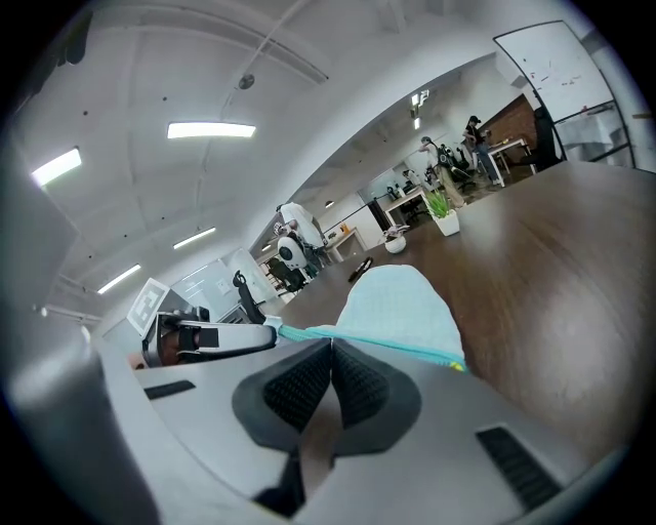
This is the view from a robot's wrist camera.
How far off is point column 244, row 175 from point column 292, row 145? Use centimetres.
171 cm
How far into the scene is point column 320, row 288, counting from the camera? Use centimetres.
61 cm
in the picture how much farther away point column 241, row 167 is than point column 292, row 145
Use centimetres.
43 cm
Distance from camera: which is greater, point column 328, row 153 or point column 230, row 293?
point column 230, row 293
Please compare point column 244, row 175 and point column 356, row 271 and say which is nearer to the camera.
point column 356, row 271
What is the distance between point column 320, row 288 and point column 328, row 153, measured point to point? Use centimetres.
280 cm
